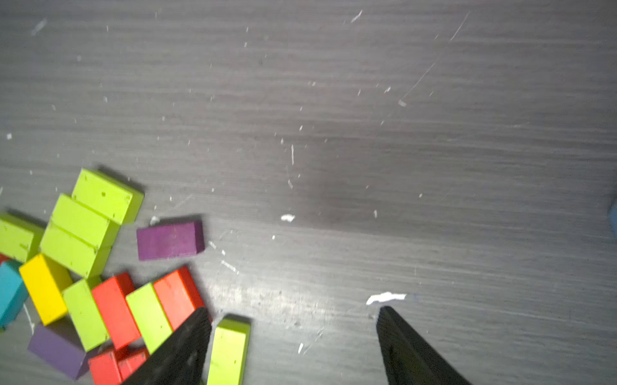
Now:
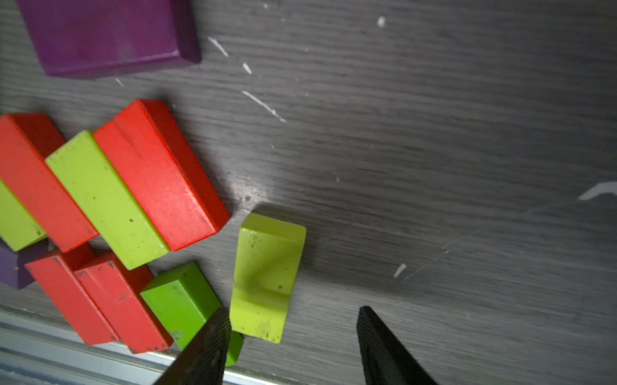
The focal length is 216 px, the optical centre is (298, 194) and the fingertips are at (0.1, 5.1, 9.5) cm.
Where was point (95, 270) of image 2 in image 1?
[132, 360]
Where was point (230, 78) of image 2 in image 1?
[216, 256]
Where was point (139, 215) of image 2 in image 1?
[166, 323]
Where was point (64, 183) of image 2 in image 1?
[132, 308]
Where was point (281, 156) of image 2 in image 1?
[238, 288]
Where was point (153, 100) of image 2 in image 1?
[182, 267]
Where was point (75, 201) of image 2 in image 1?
[134, 318]
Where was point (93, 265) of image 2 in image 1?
[131, 356]
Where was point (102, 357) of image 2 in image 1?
out of view
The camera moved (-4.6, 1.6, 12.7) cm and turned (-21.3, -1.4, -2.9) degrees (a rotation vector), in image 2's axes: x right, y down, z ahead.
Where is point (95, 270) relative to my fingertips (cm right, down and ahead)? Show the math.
In image 1: (132, 360)
Lens distortion: small
Corrected for the turn = (132, 360) rotated by (21.3, 1.4, 2.9) degrees = (162, 249)
Disparity in x = 162 - 95 = 67 px
Pixels from centre = 162 - 298 = -136 px
Depth = (focal length * move right - pixels from centre * move ahead) / disparity = (216 * (-4.6) - (-136) * 12.7) / 67 = (-993.6 - (-1727.2)) / 67 = 733.6 / 67 = 10.9 cm
Right of the camera: about -10.3 cm
Down from the camera: about 3.7 cm
From the fingertips = (right, down, depth) - fingertips = (-10.3, 3.7, 10.9) - (0.1, 5.1, 9.5) = (-10.4, -1.4, 1.4) cm
Between the fingers? no
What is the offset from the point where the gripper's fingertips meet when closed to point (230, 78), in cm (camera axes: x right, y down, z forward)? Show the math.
In image 1: (216, 256)
Lens distortion: small, but non-square pixels can throw off triangulation
Depth: about 8.6 cm
Right of the camera: about -2.7 cm
Down from the camera: about -4.3 cm
From the fingertips = (right, down, depth) - fingertips = (-2.7, -4.3, 8.6) - (0.1, 5.1, 9.5) = (-2.8, -9.4, -0.9) cm
Between the fingers? no
